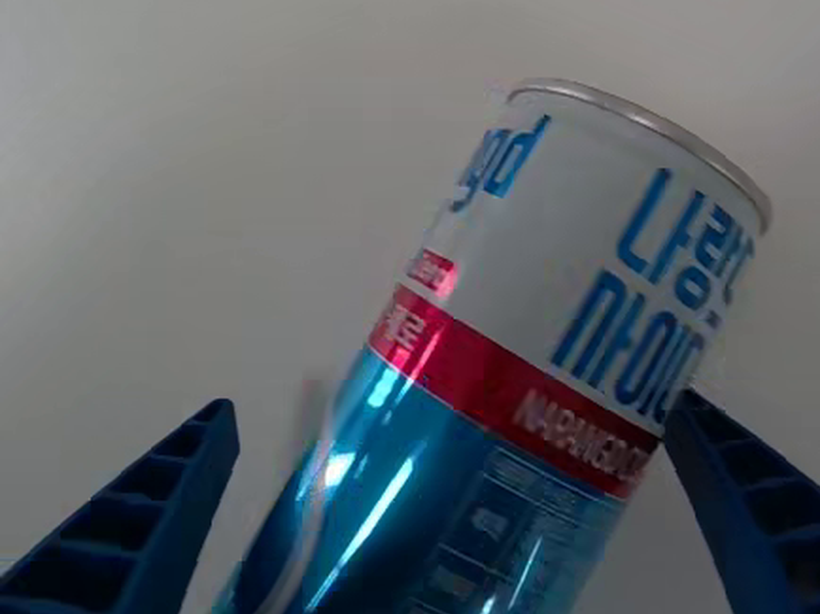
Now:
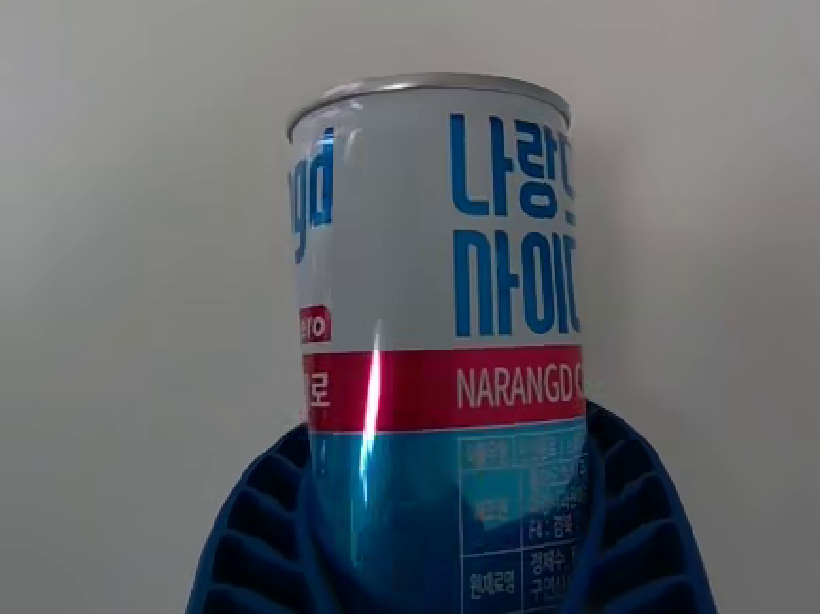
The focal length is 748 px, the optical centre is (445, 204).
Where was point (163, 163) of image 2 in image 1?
[178, 141]
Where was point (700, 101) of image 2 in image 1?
[735, 30]
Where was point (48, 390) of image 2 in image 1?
[83, 380]
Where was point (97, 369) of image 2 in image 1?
[130, 356]
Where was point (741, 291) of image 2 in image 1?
[793, 229]
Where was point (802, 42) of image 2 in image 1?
out of view
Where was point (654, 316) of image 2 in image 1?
hidden
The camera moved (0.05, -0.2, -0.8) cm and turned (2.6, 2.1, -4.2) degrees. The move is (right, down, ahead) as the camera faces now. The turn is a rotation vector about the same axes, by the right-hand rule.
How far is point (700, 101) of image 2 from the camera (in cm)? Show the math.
Match in image 1: (735, 30)
Lens distortion: small
With the camera's turn undone = (735, 30) rotated by (-2.6, -2.1, 4.2) degrees = (712, 88)
Parallax in y = 88 - 101 = -13 px
Pixels from centre = 88 - 204 = -116 px
Depth = (focal length * move down - pixels from centre * move ahead) / parallax = (748 * (-0.2) - (-116) * (-0.8)) / (-13) = (-149.6 - 92.8) / (-13) = -242.4 / (-13) = 18.6 cm
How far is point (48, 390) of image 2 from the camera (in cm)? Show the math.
Match in image 1: (83, 380)
Lens distortion: small
With the camera's turn undone = (83, 380) rotated by (-2.6, -2.1, 4.2) degrees = (31, 391)
Parallax in x = 31 - 48 = -17 px
Pixels from centre = 31 - 445 = -414 px
Depth = (focal length * move right - pixels from centre * move ahead) / parallax = (748 * 0.05 - (-414) * (-0.8)) / (-17) = (37.4 - 331.2) / (-17) = -293.8 / (-17) = 17.3 cm
